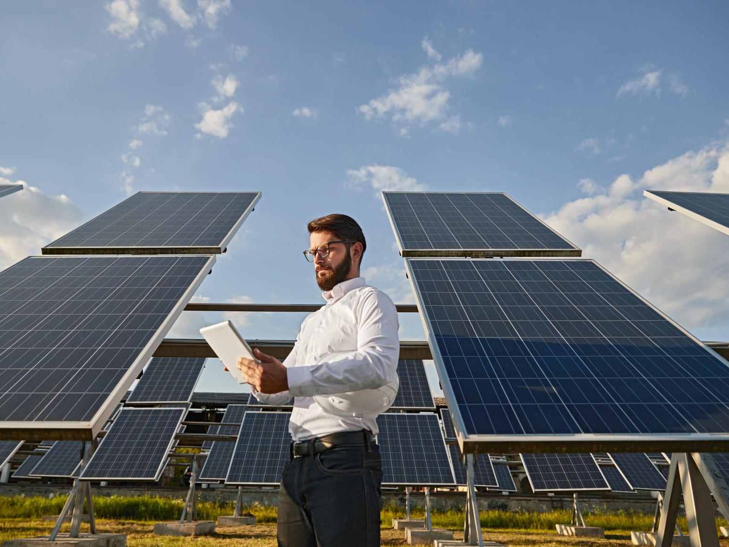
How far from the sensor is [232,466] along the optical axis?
10.4m

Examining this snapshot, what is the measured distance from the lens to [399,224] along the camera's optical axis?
8.83 meters

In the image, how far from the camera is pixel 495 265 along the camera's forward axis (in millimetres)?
7597

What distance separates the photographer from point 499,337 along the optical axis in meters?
5.53

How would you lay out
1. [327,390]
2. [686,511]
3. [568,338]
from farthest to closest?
[568,338], [686,511], [327,390]

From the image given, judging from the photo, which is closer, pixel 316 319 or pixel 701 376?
pixel 316 319

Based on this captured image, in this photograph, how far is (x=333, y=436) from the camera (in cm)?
222

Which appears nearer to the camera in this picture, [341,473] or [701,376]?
[341,473]

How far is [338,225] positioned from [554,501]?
14.5 meters

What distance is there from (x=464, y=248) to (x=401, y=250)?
1.11 metres

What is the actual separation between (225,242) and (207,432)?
31.1ft

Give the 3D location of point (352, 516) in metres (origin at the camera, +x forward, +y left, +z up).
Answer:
(2.04, 0.05, -1.00)

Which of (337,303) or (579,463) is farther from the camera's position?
(579,463)

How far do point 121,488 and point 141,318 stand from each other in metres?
10.9

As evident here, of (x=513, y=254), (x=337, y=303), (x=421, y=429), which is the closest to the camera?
(x=337, y=303)

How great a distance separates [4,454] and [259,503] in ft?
20.9

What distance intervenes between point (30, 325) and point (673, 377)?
715cm

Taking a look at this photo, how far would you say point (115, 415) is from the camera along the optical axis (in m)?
13.7

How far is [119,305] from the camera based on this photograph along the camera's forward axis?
6273mm

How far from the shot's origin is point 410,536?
359 inches

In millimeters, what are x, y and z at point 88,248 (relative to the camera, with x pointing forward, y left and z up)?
(8250, 4628, 416)

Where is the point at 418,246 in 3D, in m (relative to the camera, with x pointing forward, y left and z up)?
(7.90, -0.85, 0.43)

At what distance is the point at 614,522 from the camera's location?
13051 millimetres
